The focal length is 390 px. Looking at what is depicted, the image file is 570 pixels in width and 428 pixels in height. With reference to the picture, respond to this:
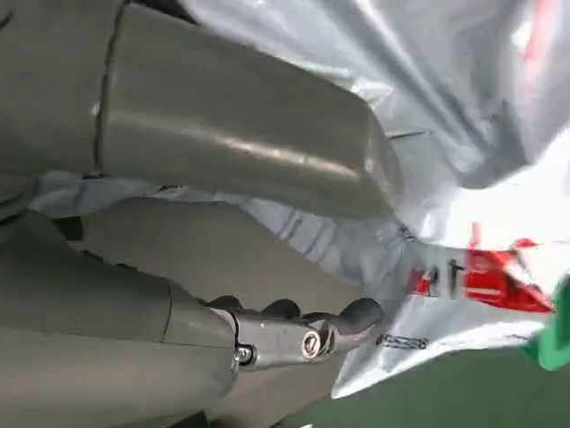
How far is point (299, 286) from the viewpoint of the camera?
27.0 cm

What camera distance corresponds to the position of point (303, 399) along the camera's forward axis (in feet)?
0.945

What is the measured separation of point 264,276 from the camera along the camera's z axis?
10.04 inches

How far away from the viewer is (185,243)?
22.9cm

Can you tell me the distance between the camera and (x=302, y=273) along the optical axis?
0.270 m

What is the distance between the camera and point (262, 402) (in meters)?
0.275

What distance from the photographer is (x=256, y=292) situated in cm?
25.3
